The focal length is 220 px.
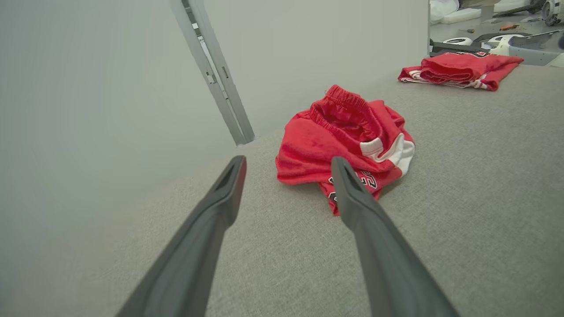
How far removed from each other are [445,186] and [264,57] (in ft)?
2.129

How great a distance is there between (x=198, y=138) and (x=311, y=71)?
18.96 inches

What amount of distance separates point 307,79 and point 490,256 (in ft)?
2.453

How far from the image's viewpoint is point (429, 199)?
22.8 cm

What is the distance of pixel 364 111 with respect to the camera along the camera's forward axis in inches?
10.28

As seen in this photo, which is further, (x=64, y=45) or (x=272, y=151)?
(x=64, y=45)

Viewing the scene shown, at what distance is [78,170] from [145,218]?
455 mm

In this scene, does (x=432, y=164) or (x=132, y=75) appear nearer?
(x=432, y=164)

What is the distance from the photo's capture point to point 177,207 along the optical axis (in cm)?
34.1

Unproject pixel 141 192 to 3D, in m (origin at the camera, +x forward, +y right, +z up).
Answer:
(0.707, -0.469, -0.139)

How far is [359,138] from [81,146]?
2.432 ft

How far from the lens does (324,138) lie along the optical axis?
25.3 centimetres

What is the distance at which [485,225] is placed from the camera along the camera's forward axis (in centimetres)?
19.5

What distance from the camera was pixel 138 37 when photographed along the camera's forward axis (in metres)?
0.558

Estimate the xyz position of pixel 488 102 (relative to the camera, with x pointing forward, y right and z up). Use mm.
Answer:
(340, 342, 80)

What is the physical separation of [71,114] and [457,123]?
0.867 m

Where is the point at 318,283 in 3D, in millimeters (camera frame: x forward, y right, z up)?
(191, 34, -120)

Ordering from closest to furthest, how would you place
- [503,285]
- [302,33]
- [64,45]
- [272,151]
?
[503,285] → [272,151] → [64,45] → [302,33]

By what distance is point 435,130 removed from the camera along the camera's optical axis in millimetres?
314

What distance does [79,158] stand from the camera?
0.597 m

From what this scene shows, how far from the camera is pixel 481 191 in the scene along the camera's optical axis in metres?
0.221

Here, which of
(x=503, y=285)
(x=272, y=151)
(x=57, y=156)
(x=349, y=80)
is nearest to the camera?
(x=503, y=285)

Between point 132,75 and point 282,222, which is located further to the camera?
point 132,75
